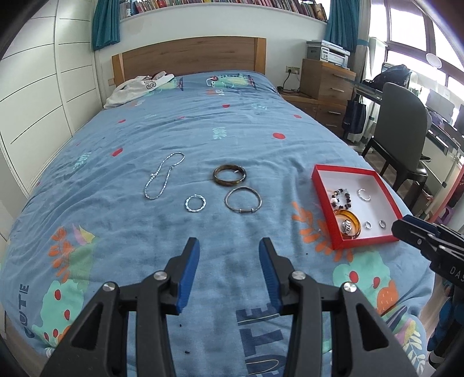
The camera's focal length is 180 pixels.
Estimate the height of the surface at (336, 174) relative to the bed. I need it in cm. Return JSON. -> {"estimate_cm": 1.7}
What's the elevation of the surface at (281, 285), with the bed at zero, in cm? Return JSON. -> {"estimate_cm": 17.8}
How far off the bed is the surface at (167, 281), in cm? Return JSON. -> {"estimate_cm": 17.8}
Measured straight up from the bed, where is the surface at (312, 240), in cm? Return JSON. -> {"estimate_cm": 0.0}
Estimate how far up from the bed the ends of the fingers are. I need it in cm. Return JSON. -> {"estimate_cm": 14.0}
